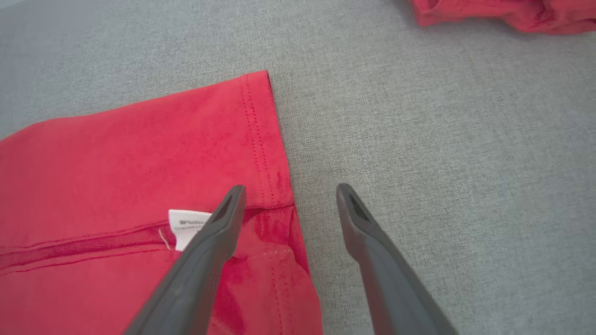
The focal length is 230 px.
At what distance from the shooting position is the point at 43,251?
0.132 metres

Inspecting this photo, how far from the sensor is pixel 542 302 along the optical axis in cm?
11.2

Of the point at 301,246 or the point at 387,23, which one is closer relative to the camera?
the point at 301,246

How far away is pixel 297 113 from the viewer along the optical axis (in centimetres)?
14.8

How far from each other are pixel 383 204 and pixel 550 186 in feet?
0.316

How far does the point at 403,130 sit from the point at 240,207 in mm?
107

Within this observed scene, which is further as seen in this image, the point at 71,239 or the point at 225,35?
the point at 225,35

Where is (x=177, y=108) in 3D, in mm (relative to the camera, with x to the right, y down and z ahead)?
(-80, -51, 151)

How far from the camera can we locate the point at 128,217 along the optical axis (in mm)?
133

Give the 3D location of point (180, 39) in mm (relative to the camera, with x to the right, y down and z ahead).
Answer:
(-92, -116, 178)

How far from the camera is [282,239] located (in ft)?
0.412

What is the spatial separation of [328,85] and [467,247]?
127 mm

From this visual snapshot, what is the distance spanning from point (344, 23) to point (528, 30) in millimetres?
124

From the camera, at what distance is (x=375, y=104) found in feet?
0.475

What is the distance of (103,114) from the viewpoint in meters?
0.155

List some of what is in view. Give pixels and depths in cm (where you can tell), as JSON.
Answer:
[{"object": "white label", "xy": [186, 224]}, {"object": "garment", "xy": [139, 153], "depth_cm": 14.4}]

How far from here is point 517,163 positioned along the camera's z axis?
5.03 inches

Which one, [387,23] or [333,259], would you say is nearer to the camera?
[333,259]
